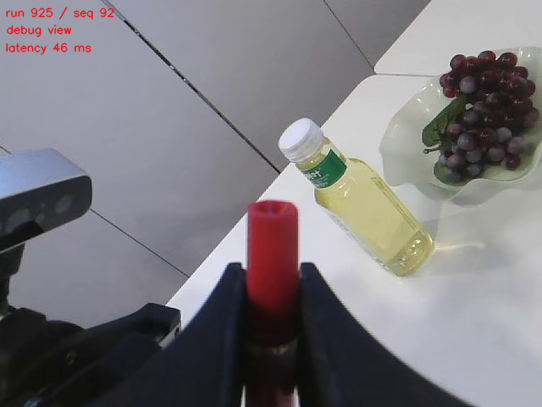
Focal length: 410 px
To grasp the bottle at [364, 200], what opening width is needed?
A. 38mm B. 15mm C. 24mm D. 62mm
D.
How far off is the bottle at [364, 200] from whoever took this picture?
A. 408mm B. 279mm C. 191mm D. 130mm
A.
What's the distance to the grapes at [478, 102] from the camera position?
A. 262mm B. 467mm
B.
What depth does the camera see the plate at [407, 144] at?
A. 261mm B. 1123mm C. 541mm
C.
